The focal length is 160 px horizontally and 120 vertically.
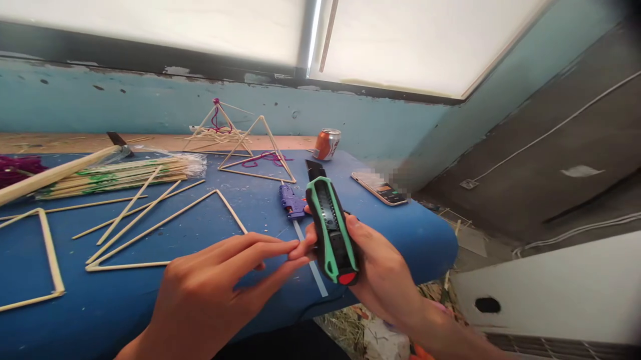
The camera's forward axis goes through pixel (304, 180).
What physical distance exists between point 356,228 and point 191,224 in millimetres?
254

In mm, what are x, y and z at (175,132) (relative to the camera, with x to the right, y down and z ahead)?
(-462, -227, 569)

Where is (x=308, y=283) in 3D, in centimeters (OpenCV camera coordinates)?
(0.6, 18.0, 20.9)

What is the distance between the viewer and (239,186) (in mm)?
345

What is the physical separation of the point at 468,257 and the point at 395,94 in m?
1.539

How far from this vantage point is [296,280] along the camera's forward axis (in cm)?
21.0

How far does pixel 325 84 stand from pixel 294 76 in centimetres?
12.3

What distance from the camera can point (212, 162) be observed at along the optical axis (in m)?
0.416

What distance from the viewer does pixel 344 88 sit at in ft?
2.068

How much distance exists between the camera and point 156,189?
0.305 metres

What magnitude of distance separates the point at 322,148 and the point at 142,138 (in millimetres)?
559

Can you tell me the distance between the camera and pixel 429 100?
78.7 cm

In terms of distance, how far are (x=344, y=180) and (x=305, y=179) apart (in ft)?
0.335

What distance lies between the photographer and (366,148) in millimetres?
969

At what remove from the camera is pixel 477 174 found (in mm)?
1350

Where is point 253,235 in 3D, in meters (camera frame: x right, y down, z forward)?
(-0.048, 0.070, 0.152)

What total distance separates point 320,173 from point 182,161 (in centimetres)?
34.7

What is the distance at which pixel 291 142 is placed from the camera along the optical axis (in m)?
0.608
